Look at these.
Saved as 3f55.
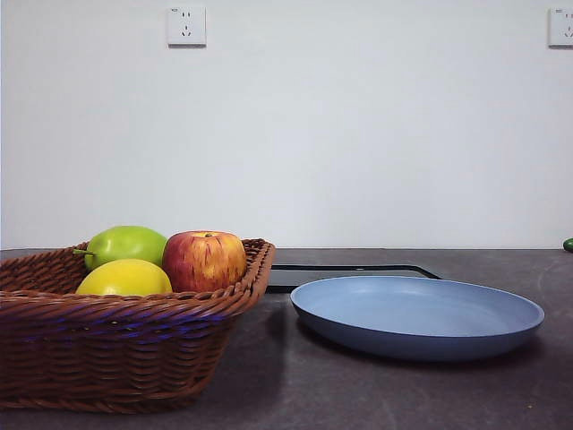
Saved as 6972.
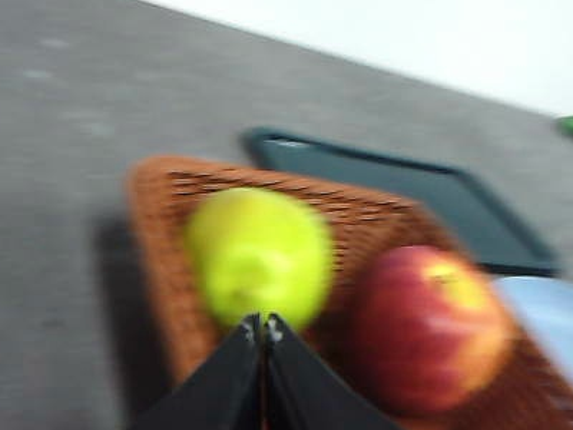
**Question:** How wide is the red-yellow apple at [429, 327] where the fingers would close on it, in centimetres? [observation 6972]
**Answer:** About 7.0 centimeters.

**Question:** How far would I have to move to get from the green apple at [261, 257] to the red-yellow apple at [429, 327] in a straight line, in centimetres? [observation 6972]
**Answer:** About 8.0 centimeters.

